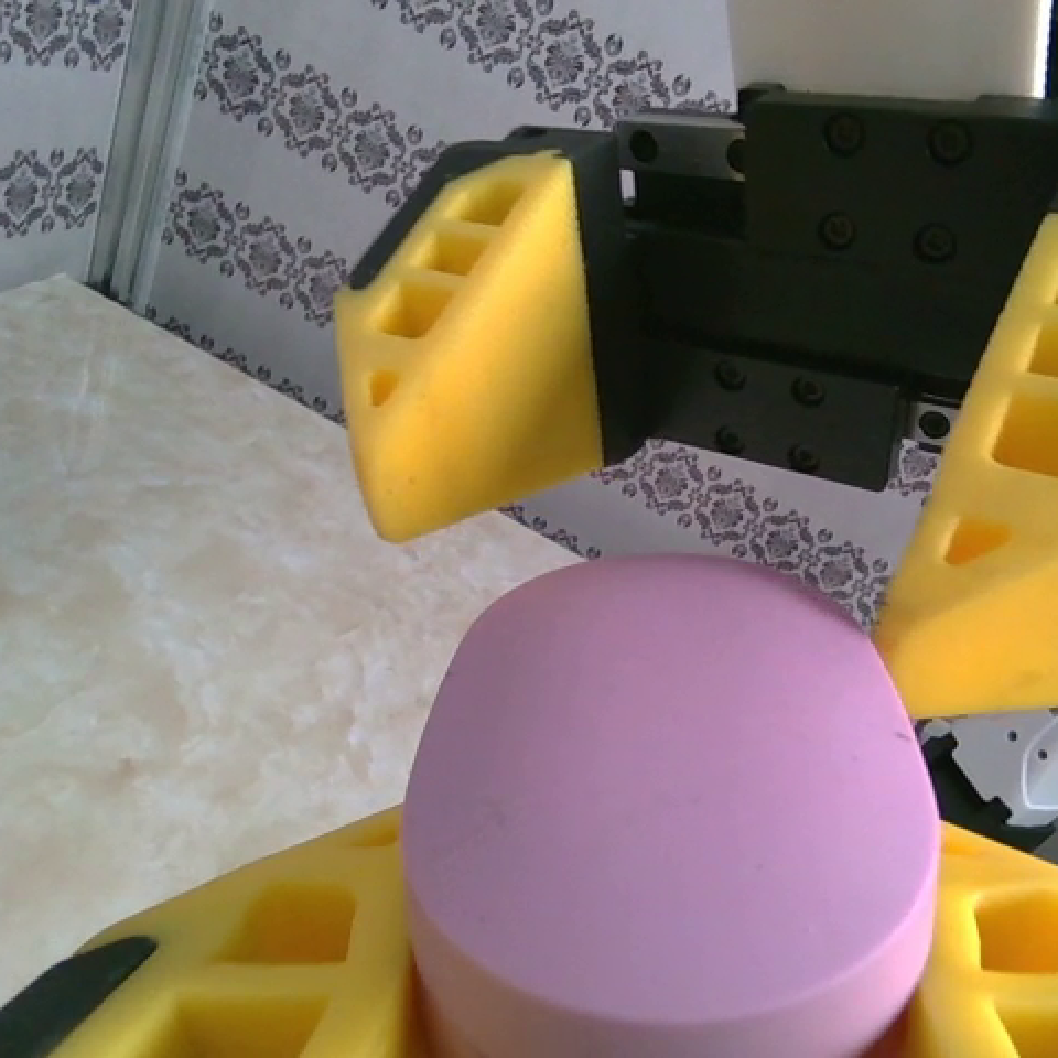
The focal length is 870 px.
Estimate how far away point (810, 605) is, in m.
0.083
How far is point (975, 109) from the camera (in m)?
0.128
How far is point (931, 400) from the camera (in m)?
0.156
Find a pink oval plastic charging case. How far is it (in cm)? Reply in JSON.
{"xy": [675, 832], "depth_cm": 5.9}
